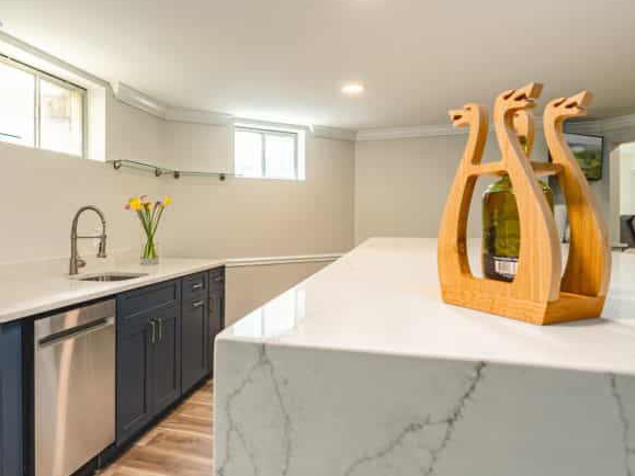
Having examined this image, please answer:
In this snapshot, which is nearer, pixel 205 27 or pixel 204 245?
pixel 205 27

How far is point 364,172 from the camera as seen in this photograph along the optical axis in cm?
507

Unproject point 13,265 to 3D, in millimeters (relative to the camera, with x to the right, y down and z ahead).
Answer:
(-1651, 153, 2177)

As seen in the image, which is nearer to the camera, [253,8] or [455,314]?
[455,314]

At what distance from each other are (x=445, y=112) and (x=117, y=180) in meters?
2.97

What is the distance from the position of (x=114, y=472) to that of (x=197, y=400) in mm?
915

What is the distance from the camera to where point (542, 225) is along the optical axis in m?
0.61

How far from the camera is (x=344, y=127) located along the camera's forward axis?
189 inches

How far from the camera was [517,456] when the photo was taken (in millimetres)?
451

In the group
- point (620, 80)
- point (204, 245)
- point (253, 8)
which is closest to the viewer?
point (253, 8)

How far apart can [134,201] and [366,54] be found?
6.00ft

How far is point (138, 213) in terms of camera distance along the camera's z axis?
321cm

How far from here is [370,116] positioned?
14.1 feet

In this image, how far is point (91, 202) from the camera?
9.22 feet

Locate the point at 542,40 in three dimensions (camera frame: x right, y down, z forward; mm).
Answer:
(1254, -1114, 2490)

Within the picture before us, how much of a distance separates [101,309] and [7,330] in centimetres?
51

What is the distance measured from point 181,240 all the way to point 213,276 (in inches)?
30.7

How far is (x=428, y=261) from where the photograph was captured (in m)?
1.52

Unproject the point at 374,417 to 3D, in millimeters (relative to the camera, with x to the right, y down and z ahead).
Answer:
(61, 197, 479)

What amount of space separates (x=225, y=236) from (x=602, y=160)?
13.0ft

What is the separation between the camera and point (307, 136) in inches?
184

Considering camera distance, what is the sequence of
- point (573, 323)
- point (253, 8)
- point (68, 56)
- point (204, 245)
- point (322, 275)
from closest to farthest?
point (573, 323) < point (322, 275) < point (253, 8) < point (68, 56) < point (204, 245)

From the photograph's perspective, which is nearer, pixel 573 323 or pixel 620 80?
pixel 573 323
